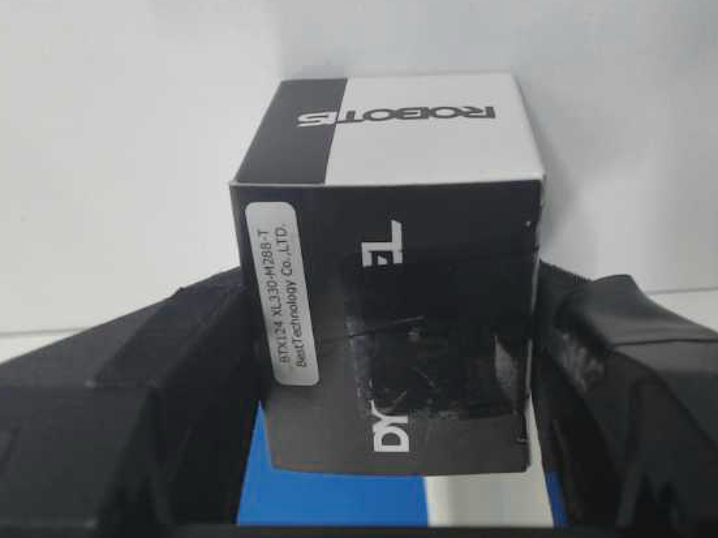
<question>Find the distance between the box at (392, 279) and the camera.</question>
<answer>around 13.0 cm</answer>
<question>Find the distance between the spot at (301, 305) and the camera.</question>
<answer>around 13.4 cm</answer>
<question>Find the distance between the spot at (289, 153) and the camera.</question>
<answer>around 13.5 cm</answer>
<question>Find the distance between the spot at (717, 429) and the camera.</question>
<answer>around 8.0 cm</answer>
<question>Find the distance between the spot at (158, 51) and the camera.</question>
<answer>around 17.5 cm</answer>
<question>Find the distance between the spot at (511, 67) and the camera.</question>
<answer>around 17.2 cm</answer>
